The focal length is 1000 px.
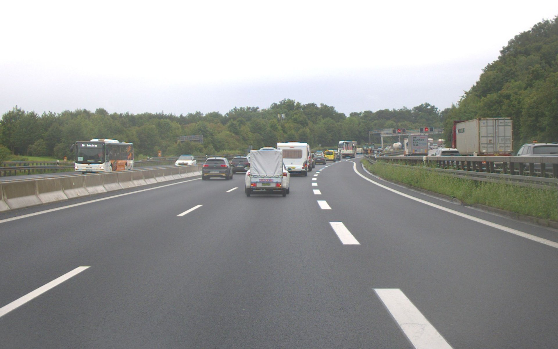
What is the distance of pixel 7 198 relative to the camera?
88.9 ft

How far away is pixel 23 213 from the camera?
2646 cm

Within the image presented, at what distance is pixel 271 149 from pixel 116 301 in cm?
2701

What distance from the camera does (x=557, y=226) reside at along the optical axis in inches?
898

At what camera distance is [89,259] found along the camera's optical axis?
15042 millimetres

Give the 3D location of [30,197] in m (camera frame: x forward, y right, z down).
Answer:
(29.28, -7.24, 0.79)

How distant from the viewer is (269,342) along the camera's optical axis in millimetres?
8191

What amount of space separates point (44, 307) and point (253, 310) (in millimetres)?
2131

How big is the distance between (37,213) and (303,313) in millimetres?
17775

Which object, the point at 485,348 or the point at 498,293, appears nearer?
the point at 485,348

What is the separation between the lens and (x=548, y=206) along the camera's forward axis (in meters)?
23.8

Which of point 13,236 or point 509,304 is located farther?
point 13,236

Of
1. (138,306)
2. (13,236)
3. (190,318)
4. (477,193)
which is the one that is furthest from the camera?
(477,193)

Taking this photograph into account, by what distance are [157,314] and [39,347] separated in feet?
5.83

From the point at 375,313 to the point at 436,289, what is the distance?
2.12m

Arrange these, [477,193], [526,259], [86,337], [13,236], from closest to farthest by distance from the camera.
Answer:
1. [86,337]
2. [526,259]
3. [13,236]
4. [477,193]

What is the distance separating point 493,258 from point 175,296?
6.24 metres

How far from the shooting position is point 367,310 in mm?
10044

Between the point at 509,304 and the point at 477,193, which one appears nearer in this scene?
the point at 509,304

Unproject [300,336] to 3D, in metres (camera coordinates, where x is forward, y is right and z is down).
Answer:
(8.62, 0.20, 1.43)

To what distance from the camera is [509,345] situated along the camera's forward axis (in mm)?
8190

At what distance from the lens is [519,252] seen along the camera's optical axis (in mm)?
16333

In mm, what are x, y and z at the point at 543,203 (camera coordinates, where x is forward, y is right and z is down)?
(24571, 6574, 785)
